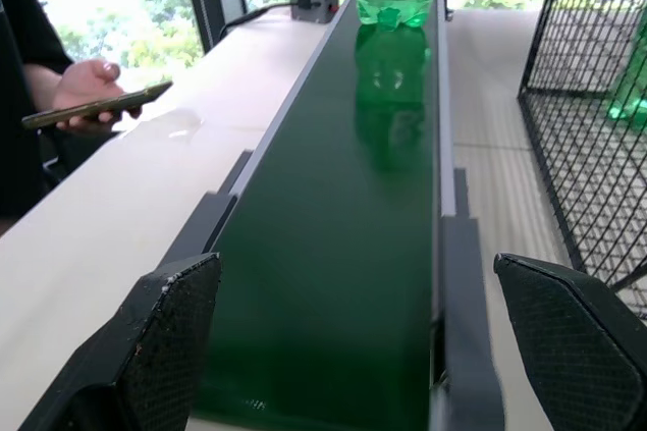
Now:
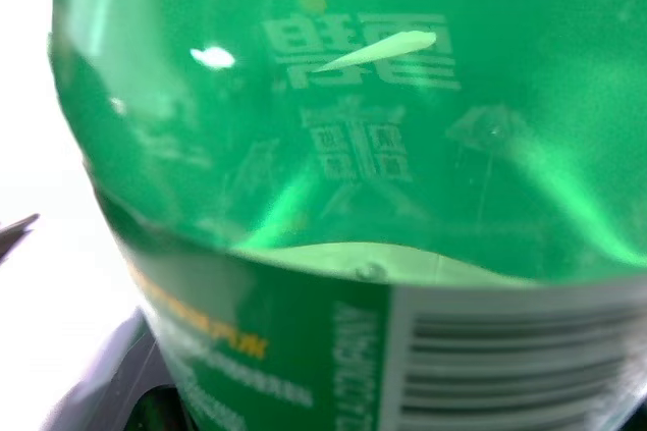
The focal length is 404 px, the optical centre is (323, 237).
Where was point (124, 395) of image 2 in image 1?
on the gripper
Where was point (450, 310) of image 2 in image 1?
moved
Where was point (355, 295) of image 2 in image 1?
on the gripper
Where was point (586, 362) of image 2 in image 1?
out of view
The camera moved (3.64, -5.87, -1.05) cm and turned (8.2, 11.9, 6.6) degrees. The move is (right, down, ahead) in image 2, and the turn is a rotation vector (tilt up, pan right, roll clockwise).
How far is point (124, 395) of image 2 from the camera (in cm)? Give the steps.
Match in image 1: it moves with the camera, so can't triangulate
Depth ≈ 6.8 cm
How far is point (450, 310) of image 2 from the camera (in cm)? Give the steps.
Match in image 1: it moved, so can't triangulate
Depth ≈ 4.3 cm
